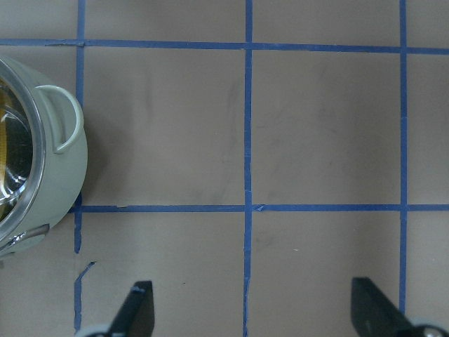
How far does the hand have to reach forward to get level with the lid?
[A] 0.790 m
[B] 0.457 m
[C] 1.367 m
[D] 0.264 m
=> [D]
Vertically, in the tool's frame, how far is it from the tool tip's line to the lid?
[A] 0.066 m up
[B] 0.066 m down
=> [A]
